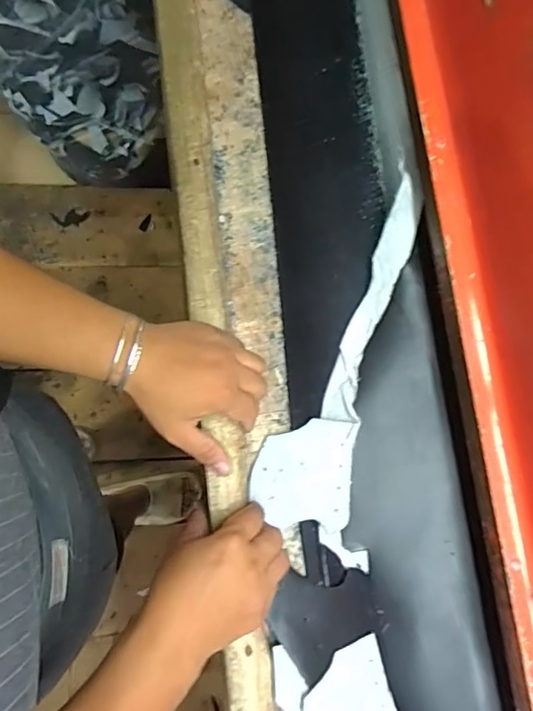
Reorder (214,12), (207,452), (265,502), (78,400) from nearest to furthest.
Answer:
(207,452) < (265,502) < (214,12) < (78,400)

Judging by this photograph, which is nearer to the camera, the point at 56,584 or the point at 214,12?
the point at 56,584

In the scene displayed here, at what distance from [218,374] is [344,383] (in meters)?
0.161

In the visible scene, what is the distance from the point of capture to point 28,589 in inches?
10.87

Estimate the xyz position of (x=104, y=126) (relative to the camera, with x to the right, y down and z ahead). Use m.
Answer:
(-0.373, -0.528, 1.171)

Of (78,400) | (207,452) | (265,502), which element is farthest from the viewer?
(78,400)

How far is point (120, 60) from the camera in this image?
1.036 meters

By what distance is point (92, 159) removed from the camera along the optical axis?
1.260m

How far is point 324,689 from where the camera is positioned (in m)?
0.452

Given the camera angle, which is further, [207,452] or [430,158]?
[430,158]

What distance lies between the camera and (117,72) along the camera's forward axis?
1.063m

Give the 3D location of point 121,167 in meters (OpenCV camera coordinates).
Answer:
(-0.368, -0.478, 1.292)

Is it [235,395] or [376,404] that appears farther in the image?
[376,404]

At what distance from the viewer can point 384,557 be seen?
0.492 m

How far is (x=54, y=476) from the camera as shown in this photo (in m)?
0.500

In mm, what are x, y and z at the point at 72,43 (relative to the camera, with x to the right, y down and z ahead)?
(-371, -595, 965)

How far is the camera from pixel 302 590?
1.519 ft

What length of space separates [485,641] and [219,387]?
35.1cm

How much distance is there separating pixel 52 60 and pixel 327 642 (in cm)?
111.1

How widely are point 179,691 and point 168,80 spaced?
0.506m

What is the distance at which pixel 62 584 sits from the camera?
18.16 inches

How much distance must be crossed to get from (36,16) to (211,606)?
1.002 metres

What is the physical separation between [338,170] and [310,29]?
0.167m
